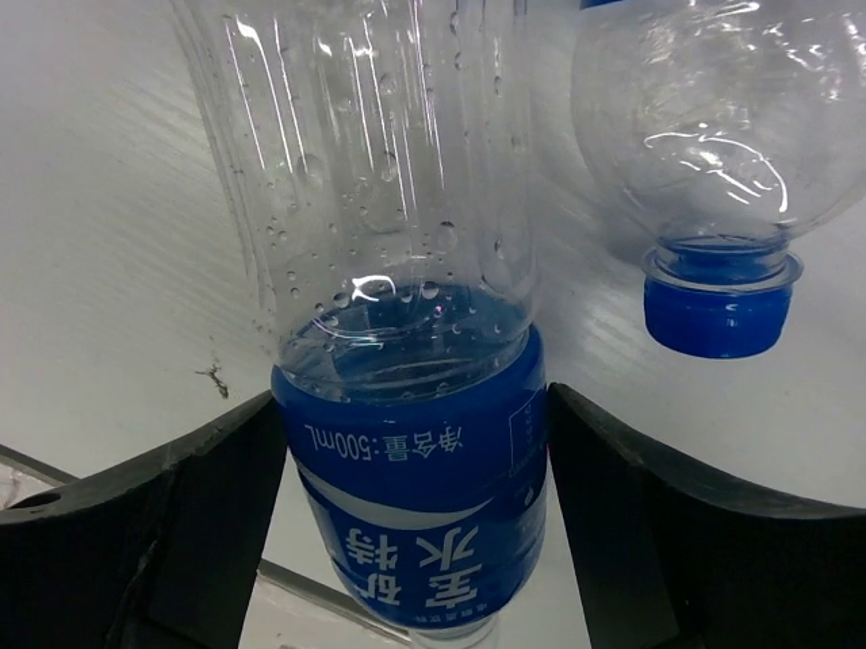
Operator: Distance from the end of the fingers to the bottle at (366, 121), please. Roughly is fine. Spell it out.
Robot: Seven centimetres
Operator: Report fingertip-to-label at (425, 492) range. Roughly is fine. Spell it out.
Robot: Four centimetres
